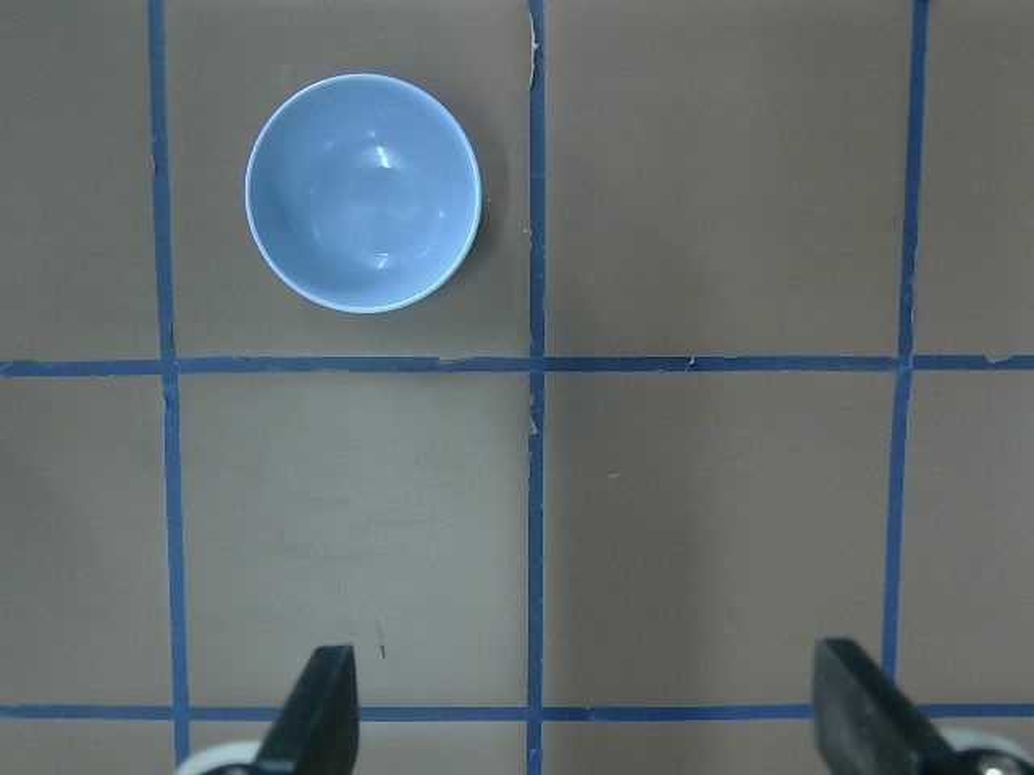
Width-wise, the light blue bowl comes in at 134 mm.
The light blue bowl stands 54 mm high.
